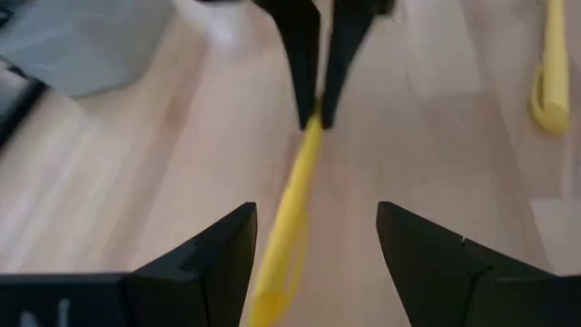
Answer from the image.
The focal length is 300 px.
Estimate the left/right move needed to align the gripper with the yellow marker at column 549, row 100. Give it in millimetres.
136 right
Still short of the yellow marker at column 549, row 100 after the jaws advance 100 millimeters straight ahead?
no
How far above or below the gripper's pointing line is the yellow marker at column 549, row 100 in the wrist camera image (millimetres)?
34 up
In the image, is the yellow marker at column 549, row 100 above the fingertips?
yes
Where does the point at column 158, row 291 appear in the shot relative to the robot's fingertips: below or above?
below
